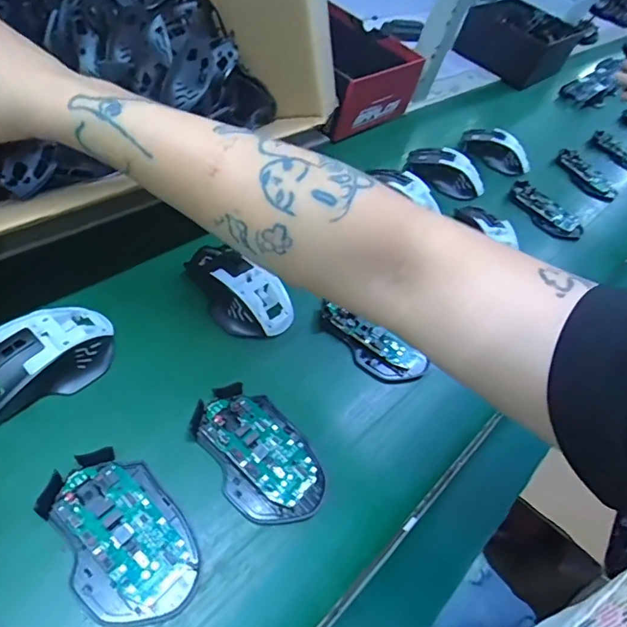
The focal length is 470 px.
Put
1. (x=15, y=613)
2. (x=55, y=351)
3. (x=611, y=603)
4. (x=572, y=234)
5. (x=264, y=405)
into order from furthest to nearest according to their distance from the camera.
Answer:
(x=572, y=234), (x=264, y=405), (x=55, y=351), (x=15, y=613), (x=611, y=603)

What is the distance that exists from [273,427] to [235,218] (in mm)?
175

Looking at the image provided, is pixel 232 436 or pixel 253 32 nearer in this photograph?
pixel 232 436

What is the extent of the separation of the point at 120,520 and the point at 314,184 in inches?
9.91

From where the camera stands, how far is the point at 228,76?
49.2 centimetres

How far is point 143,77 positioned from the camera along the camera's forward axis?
15.61 inches

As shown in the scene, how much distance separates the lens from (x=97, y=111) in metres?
0.27

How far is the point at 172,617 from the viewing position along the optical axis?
0.29 metres

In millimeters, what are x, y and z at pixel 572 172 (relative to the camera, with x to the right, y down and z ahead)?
(433, -235, 798)

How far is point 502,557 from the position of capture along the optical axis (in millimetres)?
711

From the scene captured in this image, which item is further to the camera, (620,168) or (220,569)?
(620,168)

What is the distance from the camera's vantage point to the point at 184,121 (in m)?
0.28

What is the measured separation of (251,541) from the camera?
13.11 inches

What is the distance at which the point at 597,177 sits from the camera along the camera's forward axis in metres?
0.81

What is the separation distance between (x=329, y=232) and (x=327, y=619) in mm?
261

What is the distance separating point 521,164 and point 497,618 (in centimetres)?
61.0

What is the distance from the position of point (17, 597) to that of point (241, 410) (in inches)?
7.15

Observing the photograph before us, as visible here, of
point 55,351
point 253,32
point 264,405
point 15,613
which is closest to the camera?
point 15,613

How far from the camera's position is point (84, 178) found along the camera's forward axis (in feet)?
1.25

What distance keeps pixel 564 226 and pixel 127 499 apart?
0.66 meters

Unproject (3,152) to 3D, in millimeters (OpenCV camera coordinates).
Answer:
(-242, -126, 362)

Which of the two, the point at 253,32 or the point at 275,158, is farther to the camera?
the point at 253,32

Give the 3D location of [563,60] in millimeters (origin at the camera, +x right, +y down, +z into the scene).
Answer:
(701, -710, 1339)
